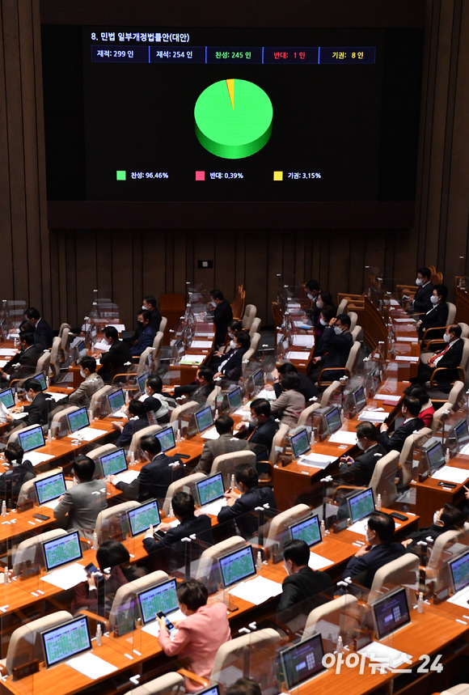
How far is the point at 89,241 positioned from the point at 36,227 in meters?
0.86

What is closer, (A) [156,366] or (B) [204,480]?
(B) [204,480]

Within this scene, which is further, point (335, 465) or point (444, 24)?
point (444, 24)

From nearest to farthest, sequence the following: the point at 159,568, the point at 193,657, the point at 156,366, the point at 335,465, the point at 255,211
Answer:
the point at 193,657 < the point at 159,568 < the point at 335,465 < the point at 156,366 < the point at 255,211

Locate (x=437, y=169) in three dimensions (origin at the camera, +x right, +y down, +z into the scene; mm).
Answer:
(3240, -2846, 13914)

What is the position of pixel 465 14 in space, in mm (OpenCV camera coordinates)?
(3573, -5156, 13461)

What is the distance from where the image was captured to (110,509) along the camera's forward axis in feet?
20.0

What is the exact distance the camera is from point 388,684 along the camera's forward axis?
457 centimetres

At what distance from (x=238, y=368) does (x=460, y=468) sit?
3.33 m

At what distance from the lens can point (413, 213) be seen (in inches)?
533

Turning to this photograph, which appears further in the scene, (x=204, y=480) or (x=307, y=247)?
(x=307, y=247)

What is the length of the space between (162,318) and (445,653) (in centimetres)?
773

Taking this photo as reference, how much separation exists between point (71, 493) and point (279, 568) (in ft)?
5.37

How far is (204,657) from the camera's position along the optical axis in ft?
15.0

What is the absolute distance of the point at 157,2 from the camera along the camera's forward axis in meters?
12.6

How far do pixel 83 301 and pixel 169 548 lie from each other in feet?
29.2

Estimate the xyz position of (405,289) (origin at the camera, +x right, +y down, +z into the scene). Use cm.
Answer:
(269, -92, 1368)

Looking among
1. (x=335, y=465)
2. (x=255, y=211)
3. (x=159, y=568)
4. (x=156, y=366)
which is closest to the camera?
(x=159, y=568)

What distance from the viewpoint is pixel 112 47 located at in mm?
12672

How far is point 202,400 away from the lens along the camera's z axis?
8.72 metres

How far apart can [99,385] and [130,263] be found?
5.40 meters

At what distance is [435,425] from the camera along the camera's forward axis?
7.54m

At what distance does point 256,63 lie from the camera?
42.4 feet
